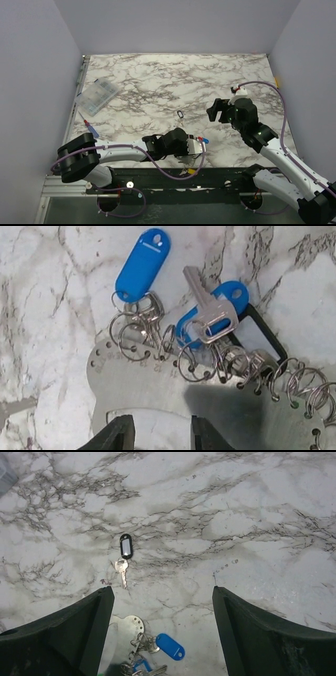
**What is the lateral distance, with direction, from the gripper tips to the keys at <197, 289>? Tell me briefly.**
About 18 mm to the right.

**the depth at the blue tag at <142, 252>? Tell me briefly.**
It's roughly 213 mm from the lens.

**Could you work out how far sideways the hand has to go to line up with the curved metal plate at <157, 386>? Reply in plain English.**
Roughly 6 mm to the left for the curved metal plate at <157, 386>.

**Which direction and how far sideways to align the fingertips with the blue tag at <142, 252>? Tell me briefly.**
Should be 15 mm to the left.

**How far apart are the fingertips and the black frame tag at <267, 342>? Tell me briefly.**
82 mm away.

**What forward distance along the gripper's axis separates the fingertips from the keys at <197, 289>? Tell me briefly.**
Looks like 92 mm.

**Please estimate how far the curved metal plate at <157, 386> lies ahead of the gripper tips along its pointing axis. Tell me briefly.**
I'd say 55 mm.

